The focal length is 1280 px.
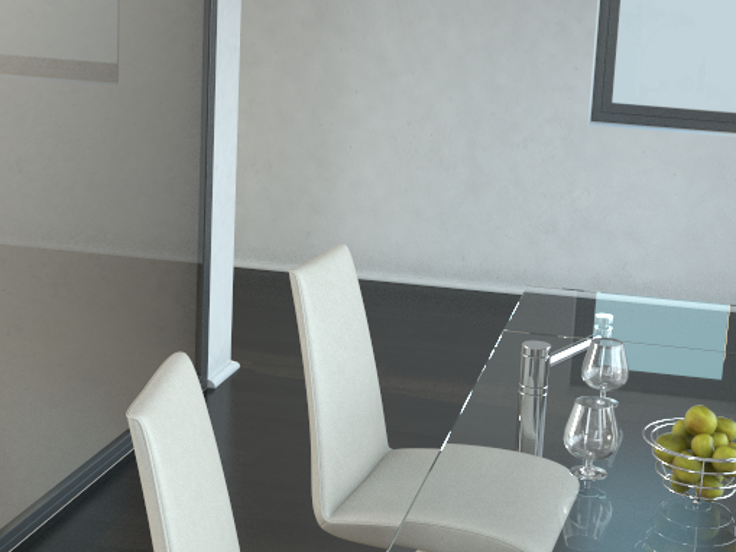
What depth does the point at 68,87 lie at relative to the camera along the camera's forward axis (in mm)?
3617

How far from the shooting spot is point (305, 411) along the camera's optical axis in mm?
4740

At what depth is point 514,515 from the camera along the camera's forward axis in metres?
2.08

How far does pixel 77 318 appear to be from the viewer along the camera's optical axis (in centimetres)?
383

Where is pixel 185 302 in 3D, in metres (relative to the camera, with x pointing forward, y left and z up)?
(4.66, 0.64, -0.09)

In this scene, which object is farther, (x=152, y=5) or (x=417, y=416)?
(x=417, y=416)

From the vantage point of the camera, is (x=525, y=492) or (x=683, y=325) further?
(x=683, y=325)

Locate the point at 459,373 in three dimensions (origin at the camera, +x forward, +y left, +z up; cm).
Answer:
(524, -37, -40)

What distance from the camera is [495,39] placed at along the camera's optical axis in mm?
6352

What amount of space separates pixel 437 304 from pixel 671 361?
3398 millimetres

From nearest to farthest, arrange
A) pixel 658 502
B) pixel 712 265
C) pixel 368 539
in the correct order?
pixel 658 502 < pixel 368 539 < pixel 712 265

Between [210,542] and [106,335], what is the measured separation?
216 cm

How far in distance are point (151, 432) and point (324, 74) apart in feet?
16.2

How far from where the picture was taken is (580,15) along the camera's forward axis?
245 inches

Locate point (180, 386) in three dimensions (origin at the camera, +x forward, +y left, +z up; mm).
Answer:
(2020, 285, -168)

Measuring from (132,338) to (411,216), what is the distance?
2.65 metres

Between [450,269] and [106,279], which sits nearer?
[106,279]

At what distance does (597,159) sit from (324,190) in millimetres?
1433

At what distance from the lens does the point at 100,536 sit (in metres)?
3.68

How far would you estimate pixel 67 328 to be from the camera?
378 cm

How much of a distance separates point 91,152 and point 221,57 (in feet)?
3.49

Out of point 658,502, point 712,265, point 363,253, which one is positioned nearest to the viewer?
point 658,502

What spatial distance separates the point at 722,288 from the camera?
6.35 meters
